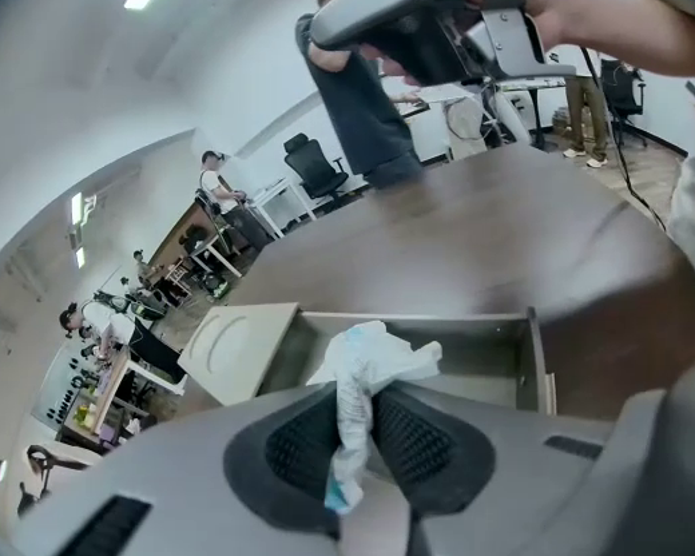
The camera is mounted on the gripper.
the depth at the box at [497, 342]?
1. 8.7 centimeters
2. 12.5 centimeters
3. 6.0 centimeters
2.
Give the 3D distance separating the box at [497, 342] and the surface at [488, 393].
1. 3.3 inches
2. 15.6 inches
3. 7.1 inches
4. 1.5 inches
4.
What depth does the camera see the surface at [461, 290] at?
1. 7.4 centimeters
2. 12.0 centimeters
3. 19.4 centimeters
3.
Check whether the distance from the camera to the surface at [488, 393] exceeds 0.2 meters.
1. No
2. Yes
1.
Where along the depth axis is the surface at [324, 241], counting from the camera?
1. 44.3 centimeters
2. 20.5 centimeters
1.
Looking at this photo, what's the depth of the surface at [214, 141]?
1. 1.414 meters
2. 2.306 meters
2.
